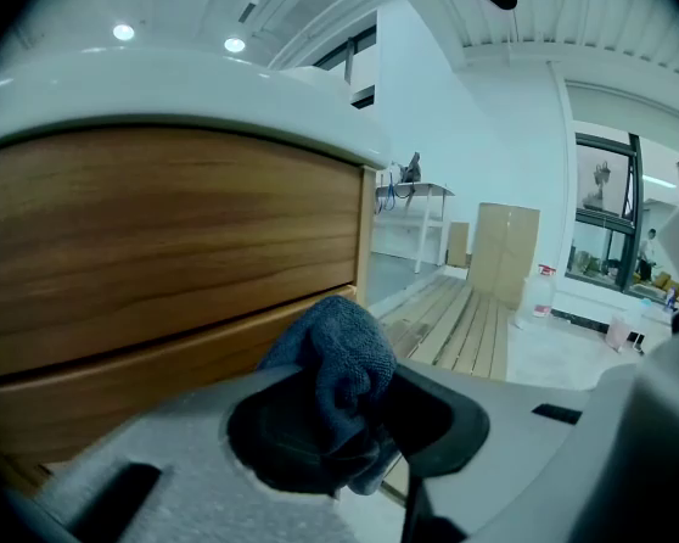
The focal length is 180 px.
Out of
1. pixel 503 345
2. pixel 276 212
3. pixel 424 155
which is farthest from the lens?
pixel 424 155

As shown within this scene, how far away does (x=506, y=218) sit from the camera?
1.35 meters

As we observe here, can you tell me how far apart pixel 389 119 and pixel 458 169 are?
3.988 ft

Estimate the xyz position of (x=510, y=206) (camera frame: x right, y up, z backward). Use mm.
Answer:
(1655, 636, -1309)

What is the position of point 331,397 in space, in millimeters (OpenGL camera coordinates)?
(-5, -61, -79)

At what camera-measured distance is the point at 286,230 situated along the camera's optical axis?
78mm

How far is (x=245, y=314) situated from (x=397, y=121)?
2.87 m

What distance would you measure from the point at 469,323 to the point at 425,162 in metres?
1.83

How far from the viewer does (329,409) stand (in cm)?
7.9

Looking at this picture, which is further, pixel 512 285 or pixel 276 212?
pixel 512 285

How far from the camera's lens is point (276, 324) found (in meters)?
0.08

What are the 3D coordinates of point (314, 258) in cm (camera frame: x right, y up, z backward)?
(-1.3, 0.6, -9.3)

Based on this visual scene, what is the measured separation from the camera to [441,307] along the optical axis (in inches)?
42.97

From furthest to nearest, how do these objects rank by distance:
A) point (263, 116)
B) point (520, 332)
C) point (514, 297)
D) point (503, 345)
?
1. point (514, 297)
2. point (520, 332)
3. point (503, 345)
4. point (263, 116)

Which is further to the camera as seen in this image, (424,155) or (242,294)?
(424,155)

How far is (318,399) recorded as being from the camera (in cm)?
8.0

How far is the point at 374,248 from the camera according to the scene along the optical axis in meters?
2.35

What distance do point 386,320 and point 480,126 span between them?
86.51 inches

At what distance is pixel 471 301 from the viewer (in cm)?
134.3

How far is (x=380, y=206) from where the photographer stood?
187.9 centimetres

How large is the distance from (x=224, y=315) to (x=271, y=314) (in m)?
0.02

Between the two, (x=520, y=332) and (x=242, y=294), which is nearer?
(x=242, y=294)

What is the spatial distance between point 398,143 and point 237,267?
2683mm
